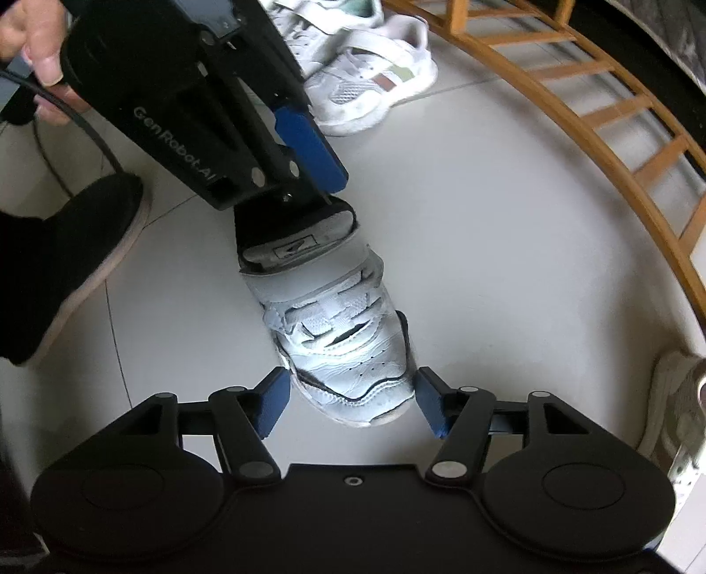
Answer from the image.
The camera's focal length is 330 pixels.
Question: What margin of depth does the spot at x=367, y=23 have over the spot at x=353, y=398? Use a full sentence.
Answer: The depth offset of the spot at x=367, y=23 relative to the spot at x=353, y=398 is 0.070 m.

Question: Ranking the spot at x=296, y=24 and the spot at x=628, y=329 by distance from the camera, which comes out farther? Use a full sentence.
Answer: Looking at the spot at x=296, y=24 and the spot at x=628, y=329, the one further back is the spot at x=296, y=24.

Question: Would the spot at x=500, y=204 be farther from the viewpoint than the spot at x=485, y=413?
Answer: yes

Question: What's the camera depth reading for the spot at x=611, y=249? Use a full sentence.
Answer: Looking through the camera, the spot at x=611, y=249 is about 0.214 m away.

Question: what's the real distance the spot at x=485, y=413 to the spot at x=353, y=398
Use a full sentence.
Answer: The distance from the spot at x=485, y=413 to the spot at x=353, y=398 is 0.100 m.

